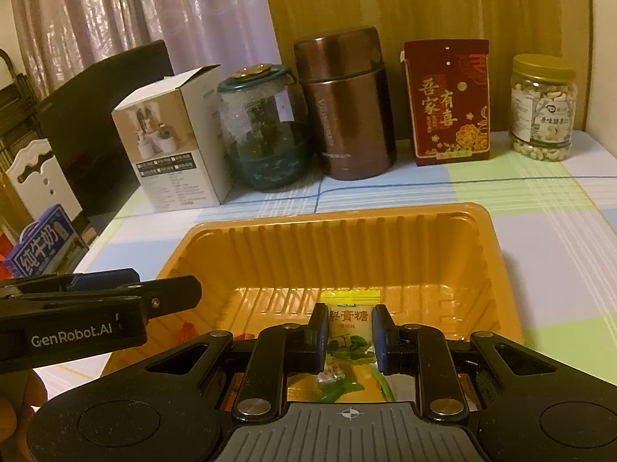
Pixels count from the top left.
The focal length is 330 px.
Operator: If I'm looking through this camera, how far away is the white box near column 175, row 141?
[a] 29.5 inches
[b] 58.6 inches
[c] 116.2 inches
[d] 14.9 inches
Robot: d
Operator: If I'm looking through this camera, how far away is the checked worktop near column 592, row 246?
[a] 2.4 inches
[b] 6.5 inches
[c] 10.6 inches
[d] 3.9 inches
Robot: c
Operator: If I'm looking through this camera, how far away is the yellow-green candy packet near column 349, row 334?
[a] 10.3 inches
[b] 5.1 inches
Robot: b
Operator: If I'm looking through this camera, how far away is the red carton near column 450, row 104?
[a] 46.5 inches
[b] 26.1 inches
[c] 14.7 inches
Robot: c
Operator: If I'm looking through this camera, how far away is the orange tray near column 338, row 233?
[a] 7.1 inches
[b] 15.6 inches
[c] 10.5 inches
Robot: c
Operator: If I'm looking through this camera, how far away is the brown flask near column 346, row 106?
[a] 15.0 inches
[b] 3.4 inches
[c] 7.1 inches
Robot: a
